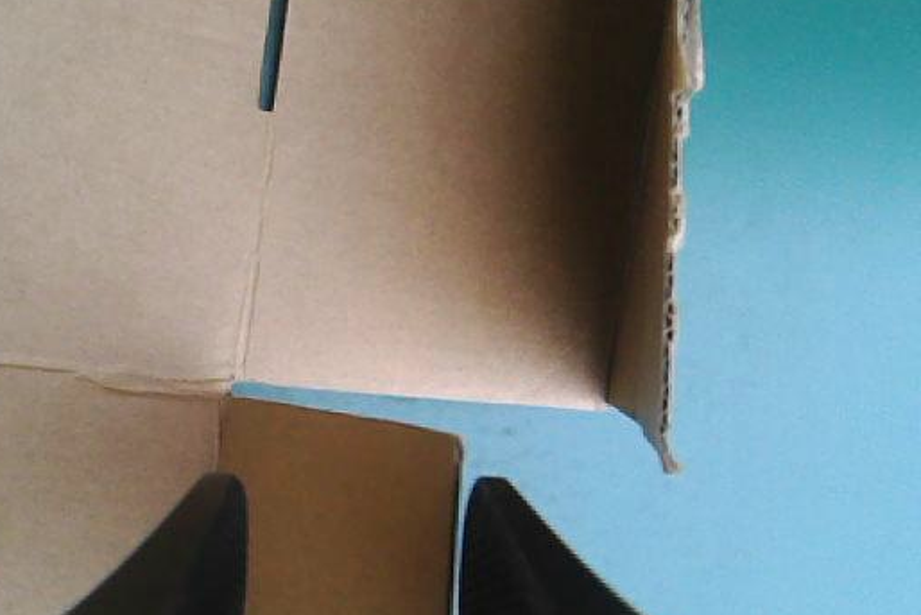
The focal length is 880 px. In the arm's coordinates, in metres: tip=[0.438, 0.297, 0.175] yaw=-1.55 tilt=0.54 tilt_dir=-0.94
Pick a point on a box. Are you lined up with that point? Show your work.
Box: pixel (54, 232)
Spot straight below the gripper: (189, 428)
Gap right in the picture ≈ -0.028 m
Gap up in the picture ≈ 0.043 m
Picture right, in the arm's axes = (cos(yaw), sin(yaw)) = (cos(-1.55), sin(-1.55)) = (0.021, -1.000)
Picture up, in the arm's axes = (-sin(yaw), cos(yaw)) = (1.000, 0.021)
Move = gap right × picture right + gap up × picture up = -0.028 × (0.021, -1.000) + 0.043 × (1.000, 0.021) = (0.042, 0.029) m
Target = tip + move = (0.438, 0.297) + (0.042, 0.029) = (0.480, 0.326) m
Distance to move = √(0.042² + 0.029²) = 0.051 m
Lined up (within 0.02 m)? 0.051 ≥ 0.02, so no
